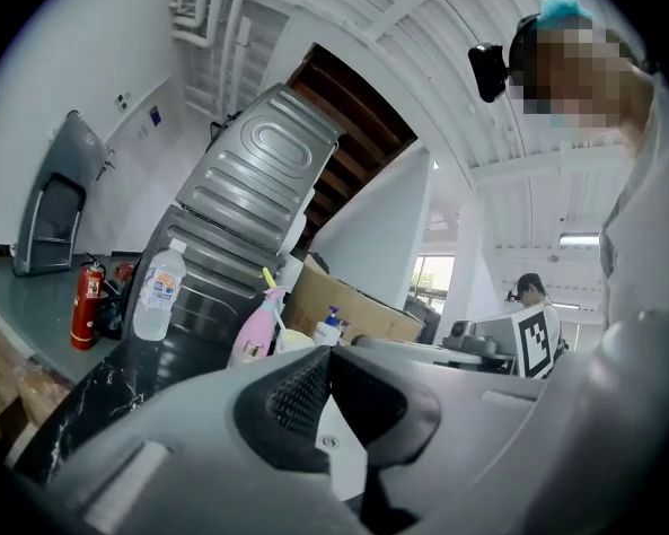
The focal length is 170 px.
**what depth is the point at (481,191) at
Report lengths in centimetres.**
Its depth is about 162.3 centimetres.

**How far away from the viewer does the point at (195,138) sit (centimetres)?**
About 165.8 centimetres.

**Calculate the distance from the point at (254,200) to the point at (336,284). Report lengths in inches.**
roughly 19.4 inches

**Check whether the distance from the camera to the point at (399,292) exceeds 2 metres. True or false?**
false

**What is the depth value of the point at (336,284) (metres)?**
The camera is 0.684 metres from the point at (336,284).

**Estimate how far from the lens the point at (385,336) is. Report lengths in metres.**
It's roughly 0.698 metres from the lens.

